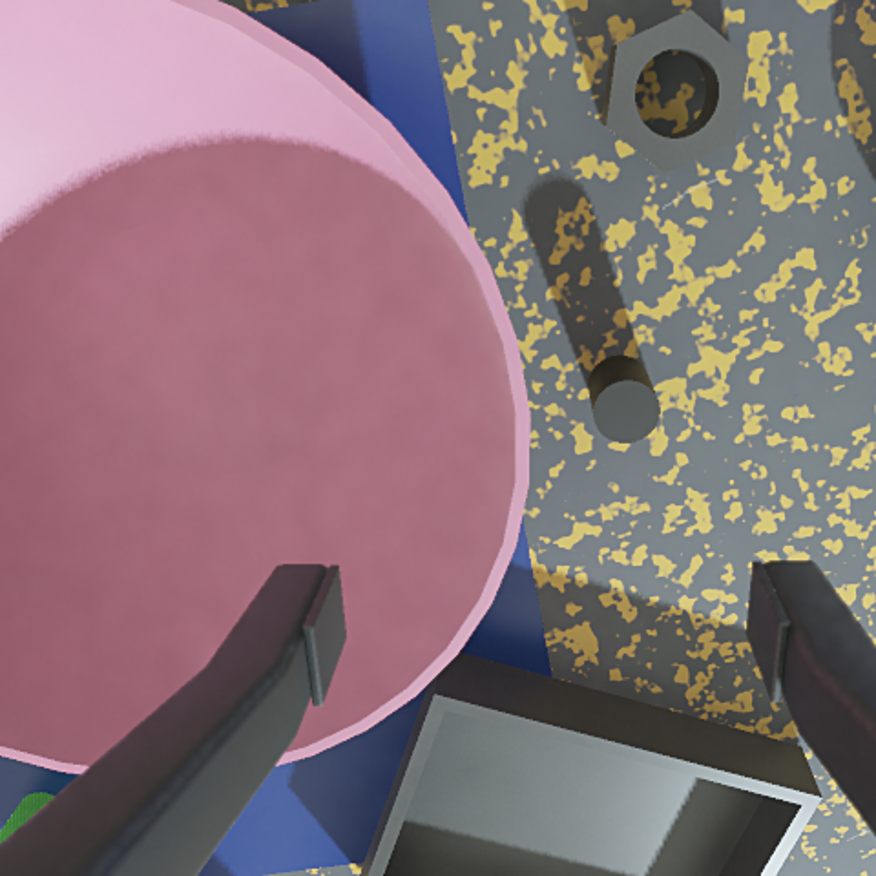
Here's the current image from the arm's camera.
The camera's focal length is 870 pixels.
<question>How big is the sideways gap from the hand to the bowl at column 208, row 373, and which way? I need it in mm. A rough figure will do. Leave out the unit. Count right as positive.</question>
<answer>-95</answer>
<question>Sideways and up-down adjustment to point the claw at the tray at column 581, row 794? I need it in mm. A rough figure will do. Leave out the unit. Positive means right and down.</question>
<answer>(13, 163)</answer>
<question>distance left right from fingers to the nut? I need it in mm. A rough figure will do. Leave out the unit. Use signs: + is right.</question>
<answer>42</answer>
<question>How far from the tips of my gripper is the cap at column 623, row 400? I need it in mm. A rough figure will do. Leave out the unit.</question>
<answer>110</answer>
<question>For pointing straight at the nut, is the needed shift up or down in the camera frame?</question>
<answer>up</answer>
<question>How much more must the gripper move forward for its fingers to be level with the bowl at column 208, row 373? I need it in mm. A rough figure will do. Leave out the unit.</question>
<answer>125</answer>
